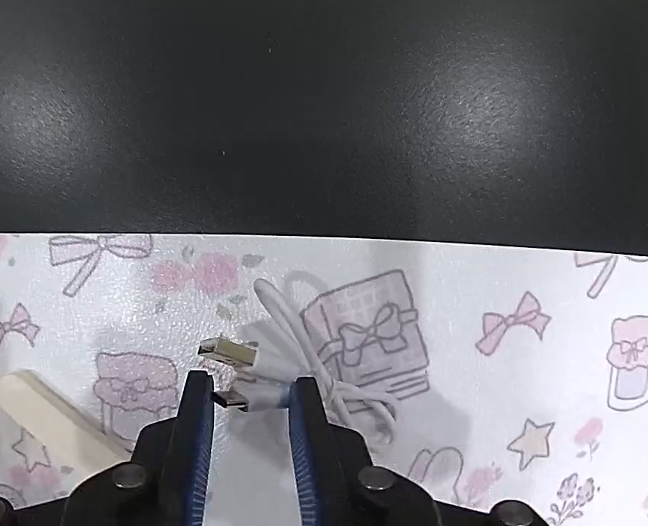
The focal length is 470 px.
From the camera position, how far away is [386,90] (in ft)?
0.506

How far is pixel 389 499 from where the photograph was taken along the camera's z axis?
70 millimetres

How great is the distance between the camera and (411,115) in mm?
154

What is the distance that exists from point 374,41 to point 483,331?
0.108 m

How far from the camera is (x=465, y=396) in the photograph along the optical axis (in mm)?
151

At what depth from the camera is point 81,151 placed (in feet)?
0.495

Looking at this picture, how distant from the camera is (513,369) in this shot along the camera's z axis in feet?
0.498

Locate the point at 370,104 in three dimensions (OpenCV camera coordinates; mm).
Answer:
(17, -54, 154)

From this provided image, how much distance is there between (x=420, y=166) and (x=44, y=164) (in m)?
0.138

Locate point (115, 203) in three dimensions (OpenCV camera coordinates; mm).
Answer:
(-72, -21, 150)

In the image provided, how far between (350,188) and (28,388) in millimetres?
138

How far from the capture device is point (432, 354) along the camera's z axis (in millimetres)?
151

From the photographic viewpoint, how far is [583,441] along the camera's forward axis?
5.97 inches

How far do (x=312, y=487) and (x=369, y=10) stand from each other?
0.516ft

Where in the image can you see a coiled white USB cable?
(311, 362)
